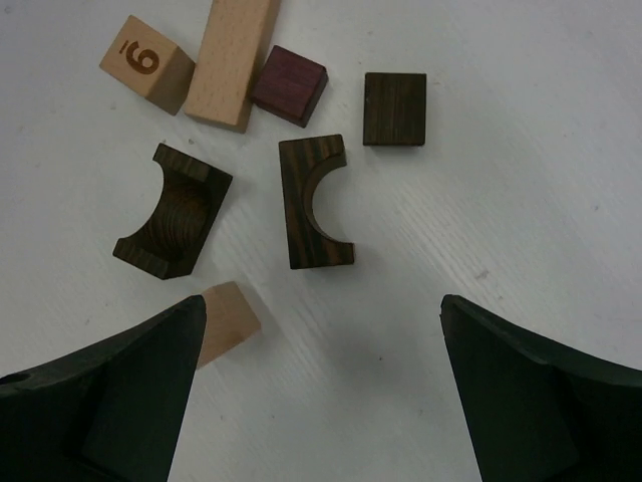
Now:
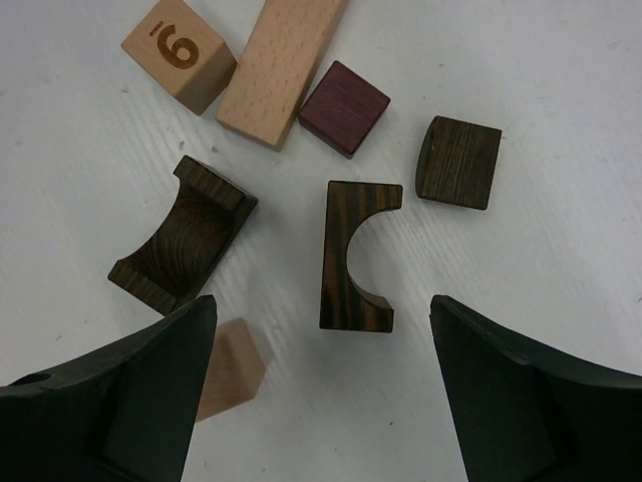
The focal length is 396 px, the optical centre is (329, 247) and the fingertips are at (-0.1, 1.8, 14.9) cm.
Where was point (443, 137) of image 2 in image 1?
[375, 89]
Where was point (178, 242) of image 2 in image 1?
[169, 221]
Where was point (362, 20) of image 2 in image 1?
[295, 10]
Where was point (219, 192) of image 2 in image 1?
[191, 167]
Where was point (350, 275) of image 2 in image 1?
[309, 220]
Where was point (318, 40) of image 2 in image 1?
[257, 31]
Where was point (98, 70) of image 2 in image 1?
[91, 96]
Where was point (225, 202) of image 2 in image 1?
[197, 175]
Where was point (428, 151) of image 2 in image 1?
[365, 104]
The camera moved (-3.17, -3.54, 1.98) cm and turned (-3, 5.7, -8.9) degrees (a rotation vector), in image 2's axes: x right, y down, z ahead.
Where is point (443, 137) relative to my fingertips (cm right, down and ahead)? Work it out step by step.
In image 1: (375, 89)
Lens distortion: small
With the camera's turn undone = (375, 89) rotated by (3, -5.7, 8.9) degrees = (362, 72)
Disparity in x = 362 - 443 = -81 px
Pixels from centre = 362 - 329 = 33 px
Depth = (focal length * move right - pixels from centre * move ahead) / disparity = (396 * (-3.17) - 33 * 1.98) / (-81) = (-1255.32 - 65.34) / (-81) = -1320.66 / (-81) = 16.3 cm
Right of the camera = (x - centre x) * depth / focal length = (443 - 329) * 16.3 / 396 = 4.7 cm
Down from the camera = (y - centre y) * depth / focal length = (137 - 247) * 16.3 / 396 = -4.5 cm
From the fingertips = (right, down, depth) - fingertips = (4.7, -4.5, 16.3) - (-0.1, 1.8, 14.9) = (4.8, -6.3, 1.4) cm
Would the fingertips close on that exact spot? no
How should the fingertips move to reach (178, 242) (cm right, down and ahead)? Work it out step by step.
In image 1: (169, 221)
Lens distortion: small
With the camera's turn undone = (169, 221) rotated by (3, -5.7, 8.9) degrees = (128, 169)
Disparity in y = 169 - 242 = -73 px
Pixels from centre = 169 - 247 = -78 px
Depth = (focal length * move down - pixels from centre * move ahead) / disparity = (396 * (-3.54) - (-78) * 1.98) / (-73) = (-1401.84 - (-154.44)) / (-73) = -1247.4 / (-73) = 17.1 cm
Right of the camera = (x - centre x) * depth / focal length = (178 - 329) * 17.1 / 396 = -6.5 cm
Down from the camera = (y - centre y) * depth / focal length = (242 - 247) * 17.1 / 396 = -0.2 cm
From the fingertips = (right, down, depth) - fingertips = (-6.5, -0.2, 17.1) - (-0.1, 1.8, 14.9) = (-6.4, -2.0, 2.2) cm
Would the fingertips close on that exact spot? no
